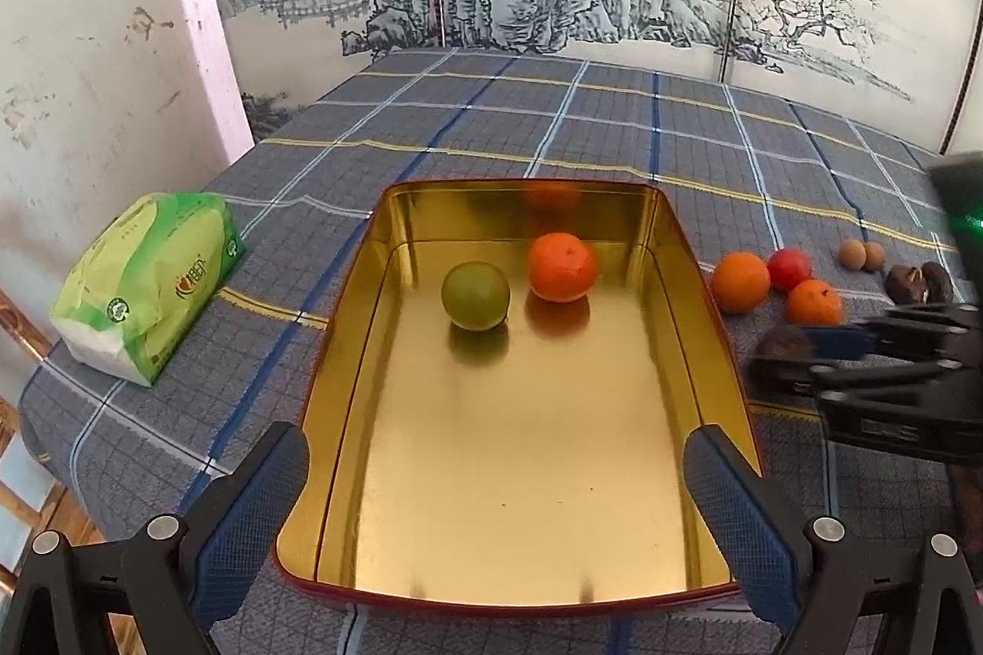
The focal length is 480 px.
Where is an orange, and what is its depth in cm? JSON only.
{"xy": [562, 268], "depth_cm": 26.0}
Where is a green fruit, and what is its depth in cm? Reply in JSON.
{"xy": [477, 289], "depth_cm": 24.9}
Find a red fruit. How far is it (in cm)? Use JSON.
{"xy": [790, 265], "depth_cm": 26.8}
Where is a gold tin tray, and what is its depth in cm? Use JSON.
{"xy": [507, 467], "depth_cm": 20.9}
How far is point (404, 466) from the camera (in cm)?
20.9
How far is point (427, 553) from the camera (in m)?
0.179
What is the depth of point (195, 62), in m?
0.827
